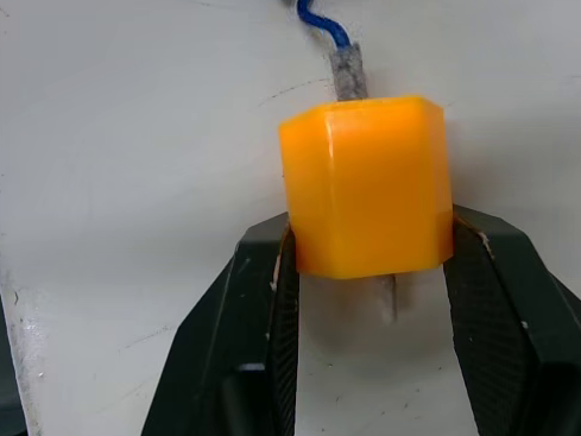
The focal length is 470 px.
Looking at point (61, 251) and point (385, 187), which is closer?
point (385, 187)

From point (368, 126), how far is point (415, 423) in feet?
0.21

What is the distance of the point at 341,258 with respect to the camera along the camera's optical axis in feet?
0.26

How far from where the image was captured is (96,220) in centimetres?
10.4

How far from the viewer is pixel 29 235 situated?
4.14 inches

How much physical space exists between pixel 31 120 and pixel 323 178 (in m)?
0.07

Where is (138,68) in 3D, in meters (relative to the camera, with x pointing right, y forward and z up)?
(-0.034, 0.105, 0.034)

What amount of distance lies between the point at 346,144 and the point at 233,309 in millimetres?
33

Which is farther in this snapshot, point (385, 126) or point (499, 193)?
point (499, 193)

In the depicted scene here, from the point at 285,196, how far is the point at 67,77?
0.06 metres

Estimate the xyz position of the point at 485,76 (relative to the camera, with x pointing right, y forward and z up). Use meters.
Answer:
(0.044, 0.099, 0.032)

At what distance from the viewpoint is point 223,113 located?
103 millimetres

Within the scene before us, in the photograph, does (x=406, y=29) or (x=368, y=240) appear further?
(x=406, y=29)

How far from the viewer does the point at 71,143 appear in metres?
0.10

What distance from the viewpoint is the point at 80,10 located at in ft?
0.35

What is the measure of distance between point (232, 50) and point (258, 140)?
22 mm

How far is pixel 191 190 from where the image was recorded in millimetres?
103

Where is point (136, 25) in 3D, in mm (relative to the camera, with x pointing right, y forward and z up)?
(-35, 105, 44)

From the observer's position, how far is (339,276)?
0.08 meters

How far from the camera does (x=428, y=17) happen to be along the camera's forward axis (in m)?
0.10

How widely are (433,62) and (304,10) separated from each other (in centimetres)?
3.1
